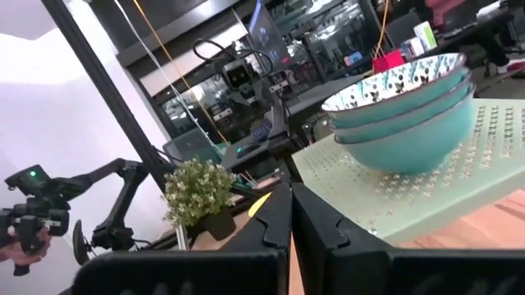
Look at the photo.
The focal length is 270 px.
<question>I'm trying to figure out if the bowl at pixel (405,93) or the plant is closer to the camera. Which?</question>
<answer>bowl</answer>
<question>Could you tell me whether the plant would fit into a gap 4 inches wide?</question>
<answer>no</answer>
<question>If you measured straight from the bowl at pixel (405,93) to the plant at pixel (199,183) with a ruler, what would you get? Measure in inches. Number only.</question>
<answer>20.9</answer>
